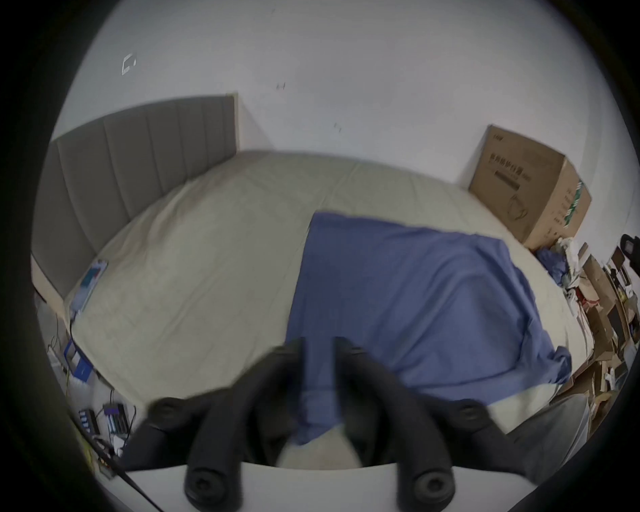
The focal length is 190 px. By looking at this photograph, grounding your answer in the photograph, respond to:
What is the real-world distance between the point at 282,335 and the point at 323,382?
0.263ft

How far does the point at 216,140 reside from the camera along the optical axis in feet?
2.407

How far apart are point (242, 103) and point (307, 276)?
44.70 inches

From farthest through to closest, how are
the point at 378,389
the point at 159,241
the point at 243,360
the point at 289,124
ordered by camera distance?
the point at 289,124, the point at 159,241, the point at 243,360, the point at 378,389

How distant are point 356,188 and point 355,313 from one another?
47.8cm

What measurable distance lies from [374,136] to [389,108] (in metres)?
0.190

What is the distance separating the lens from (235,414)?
43 mm

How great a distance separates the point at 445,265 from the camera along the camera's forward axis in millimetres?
359

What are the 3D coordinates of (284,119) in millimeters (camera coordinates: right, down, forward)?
(-201, -772, 894)

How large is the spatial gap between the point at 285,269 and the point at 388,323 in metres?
0.187

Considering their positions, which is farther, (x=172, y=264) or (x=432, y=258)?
(x=432, y=258)

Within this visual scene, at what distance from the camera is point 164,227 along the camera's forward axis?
37.5cm

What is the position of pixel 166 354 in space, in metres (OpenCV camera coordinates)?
(-0.205, 0.133, 0.180)

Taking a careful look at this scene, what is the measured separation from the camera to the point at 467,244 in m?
0.425

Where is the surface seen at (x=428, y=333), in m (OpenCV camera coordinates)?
(0.163, 0.116, 0.243)

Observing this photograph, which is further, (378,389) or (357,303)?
(357,303)

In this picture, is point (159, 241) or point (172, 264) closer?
point (172, 264)

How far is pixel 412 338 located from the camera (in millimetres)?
238

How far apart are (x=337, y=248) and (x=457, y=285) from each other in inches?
10.09

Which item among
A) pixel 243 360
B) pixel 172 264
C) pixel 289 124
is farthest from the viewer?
pixel 289 124

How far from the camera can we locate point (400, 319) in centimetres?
26.3

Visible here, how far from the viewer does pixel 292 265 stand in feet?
1.086

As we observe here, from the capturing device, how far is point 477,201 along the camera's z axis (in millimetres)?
827
